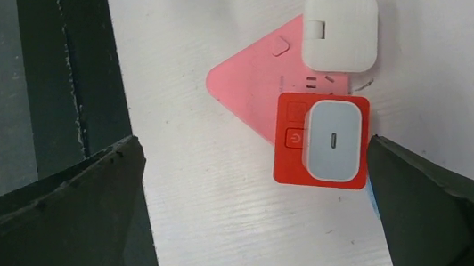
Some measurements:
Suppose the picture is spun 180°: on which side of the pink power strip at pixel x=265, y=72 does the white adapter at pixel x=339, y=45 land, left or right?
left
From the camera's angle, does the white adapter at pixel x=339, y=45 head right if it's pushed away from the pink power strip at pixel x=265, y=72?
yes
